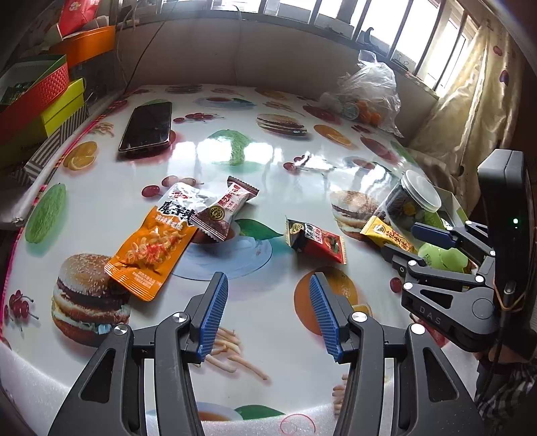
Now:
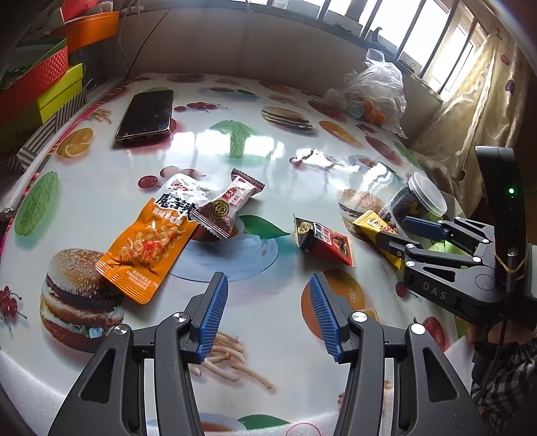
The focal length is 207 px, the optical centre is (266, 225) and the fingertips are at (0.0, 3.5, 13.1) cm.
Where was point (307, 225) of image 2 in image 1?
[298, 225]
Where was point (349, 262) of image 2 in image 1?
[341, 260]
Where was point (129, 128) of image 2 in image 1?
[131, 140]
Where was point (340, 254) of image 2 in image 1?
[331, 252]
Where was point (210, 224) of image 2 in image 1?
[208, 228]
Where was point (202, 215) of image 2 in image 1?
[201, 220]
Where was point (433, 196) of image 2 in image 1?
[426, 193]
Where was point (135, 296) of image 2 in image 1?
[141, 294]
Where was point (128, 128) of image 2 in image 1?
[130, 140]
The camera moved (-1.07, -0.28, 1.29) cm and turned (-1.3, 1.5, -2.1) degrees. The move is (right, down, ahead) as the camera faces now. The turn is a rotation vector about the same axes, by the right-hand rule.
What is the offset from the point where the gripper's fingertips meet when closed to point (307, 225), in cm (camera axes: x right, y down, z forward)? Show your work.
Match in image 1: (298, 225)
Lens distortion: small
With the camera's turn undone = (298, 225) rotated by (1.3, -1.5, 2.1) degrees = (293, 221)
Disparity in x = 293 - 307 = -14 px
Pixels from centre = 293 - 266 = 27 px
Depth = (focal length * move right - pixels from centre * move ahead) / disparity = (207 * (-1.07) - 27 * 1.29) / (-14) = (-221.49 - 34.83) / (-14) = -256.32 / (-14) = 18.3 cm
Right of the camera = (x - centre x) * depth / focal length = (307 - 266) * 18.3 / 207 = 3.6 cm
Down from the camera = (y - centre y) * depth / focal length = (225 - 225) * 18.3 / 207 = 0.0 cm
Offset = (right, down, depth) - fingertips = (3.6, 0.0, 18.3) - (0.0, 3.5, 13.1) = (3.6, -3.5, 5.2) cm
Would the fingertips close on that exact spot? no
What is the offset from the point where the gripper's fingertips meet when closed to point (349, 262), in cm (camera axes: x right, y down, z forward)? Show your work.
Match in image 1: (341, 260)
Lens distortion: too large to triangulate
Depth by eye: about 16.9 cm
Right of the camera: about 7.3 cm
Down from the camera: about 3.3 cm
Offset = (right, down, depth) - fingertips = (7.3, 3.3, 16.9) - (0.0, 3.5, 13.1) = (7.3, -0.2, 3.8) cm
Would the fingertips close on that exact spot? no
